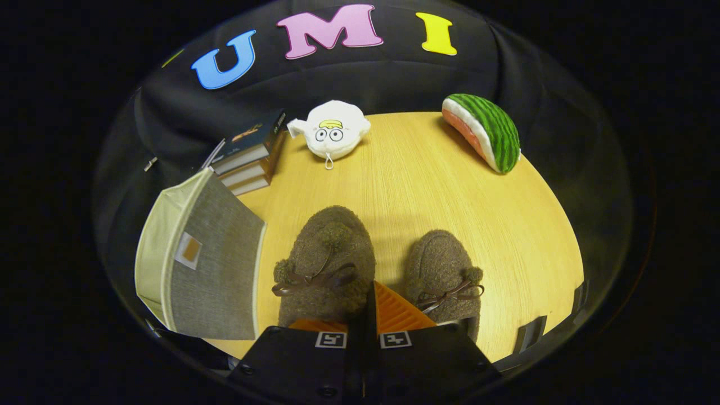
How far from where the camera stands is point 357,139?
397mm

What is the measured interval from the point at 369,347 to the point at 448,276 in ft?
0.398

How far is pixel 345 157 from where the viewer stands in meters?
0.426

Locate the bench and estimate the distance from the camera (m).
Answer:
(427, 169), 0.361 m

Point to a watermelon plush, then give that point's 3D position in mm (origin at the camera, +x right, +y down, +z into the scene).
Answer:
[484, 138], at (242, -167, 290)

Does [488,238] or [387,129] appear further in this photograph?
[387,129]

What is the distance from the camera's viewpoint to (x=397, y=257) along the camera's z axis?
0.847 feet

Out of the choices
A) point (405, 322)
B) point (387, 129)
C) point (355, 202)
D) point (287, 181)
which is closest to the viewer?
point (405, 322)

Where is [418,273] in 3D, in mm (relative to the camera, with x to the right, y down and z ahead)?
(56, 76, 178)

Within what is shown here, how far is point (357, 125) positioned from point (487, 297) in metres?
0.453

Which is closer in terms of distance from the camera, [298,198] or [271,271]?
[271,271]

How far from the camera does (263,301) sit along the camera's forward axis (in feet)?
0.769

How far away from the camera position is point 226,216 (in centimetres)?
21.7

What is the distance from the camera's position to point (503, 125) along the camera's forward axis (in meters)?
0.259

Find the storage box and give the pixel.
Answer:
(208, 259)

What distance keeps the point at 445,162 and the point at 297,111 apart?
0.607m

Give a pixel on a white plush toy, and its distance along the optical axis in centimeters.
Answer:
(334, 135), 36.5 centimeters

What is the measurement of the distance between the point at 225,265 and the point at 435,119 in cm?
68.4

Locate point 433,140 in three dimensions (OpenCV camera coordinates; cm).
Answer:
(17.8, -20.5, 42.6)

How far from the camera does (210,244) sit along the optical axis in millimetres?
173

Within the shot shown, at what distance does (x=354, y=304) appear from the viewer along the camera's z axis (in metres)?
0.105
